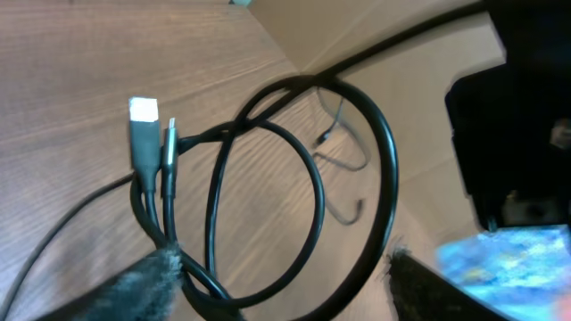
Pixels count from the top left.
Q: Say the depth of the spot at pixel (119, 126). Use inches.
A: 12.4
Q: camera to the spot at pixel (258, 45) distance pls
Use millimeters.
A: 647
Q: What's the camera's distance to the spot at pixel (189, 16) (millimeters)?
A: 516
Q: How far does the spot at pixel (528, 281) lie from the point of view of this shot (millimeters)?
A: 744
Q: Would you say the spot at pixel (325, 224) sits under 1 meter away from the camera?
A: yes
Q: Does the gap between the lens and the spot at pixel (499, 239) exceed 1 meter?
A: no
